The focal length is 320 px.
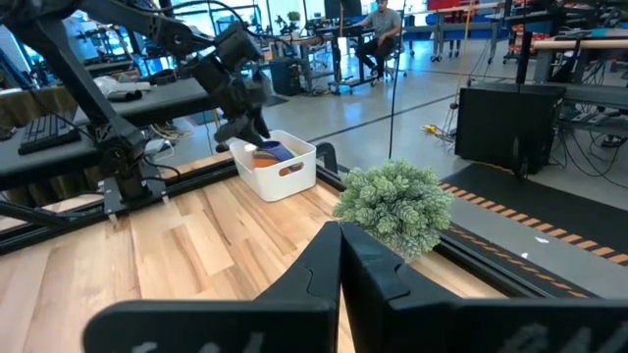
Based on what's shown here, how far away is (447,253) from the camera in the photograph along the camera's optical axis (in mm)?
452

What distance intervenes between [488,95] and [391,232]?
230.3 cm

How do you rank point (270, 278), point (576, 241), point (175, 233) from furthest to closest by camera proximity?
point (576, 241), point (175, 233), point (270, 278)

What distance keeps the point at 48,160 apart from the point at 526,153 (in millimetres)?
2648

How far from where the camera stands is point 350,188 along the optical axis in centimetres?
43.6

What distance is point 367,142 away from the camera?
3.225 m

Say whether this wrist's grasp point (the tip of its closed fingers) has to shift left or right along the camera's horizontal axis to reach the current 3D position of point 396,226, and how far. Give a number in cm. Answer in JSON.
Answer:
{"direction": "right", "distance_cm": 9.5}

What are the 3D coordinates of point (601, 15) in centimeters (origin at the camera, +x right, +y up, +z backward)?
(207.1, 116.7, -224.8)

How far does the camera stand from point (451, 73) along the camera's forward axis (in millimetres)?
5273

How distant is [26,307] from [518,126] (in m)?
2.610

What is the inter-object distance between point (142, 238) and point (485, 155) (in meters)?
2.524

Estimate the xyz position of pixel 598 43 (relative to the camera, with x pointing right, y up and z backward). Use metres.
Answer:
(1.818, 0.855, -1.989)

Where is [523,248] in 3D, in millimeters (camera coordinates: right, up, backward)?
(1128, -371, -1666)

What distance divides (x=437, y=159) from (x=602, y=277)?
56.95 inches

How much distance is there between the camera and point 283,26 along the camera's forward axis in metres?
5.136

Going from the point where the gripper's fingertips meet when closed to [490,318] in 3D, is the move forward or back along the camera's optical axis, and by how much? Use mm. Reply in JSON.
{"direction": "back", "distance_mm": 74}

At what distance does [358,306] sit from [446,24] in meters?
6.797

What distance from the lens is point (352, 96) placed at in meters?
4.925

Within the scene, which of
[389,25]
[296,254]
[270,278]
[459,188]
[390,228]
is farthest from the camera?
[389,25]

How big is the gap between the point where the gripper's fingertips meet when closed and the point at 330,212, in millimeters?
491

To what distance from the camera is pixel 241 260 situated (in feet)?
1.651

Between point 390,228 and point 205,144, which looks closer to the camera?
point 390,228

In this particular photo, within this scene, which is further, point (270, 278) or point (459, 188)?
point (459, 188)

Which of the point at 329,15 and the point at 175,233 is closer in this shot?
the point at 175,233

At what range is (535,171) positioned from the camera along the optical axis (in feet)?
7.499

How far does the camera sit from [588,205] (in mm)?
1914

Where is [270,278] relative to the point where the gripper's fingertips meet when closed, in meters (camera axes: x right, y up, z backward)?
(-0.069, -0.127, -0.349)
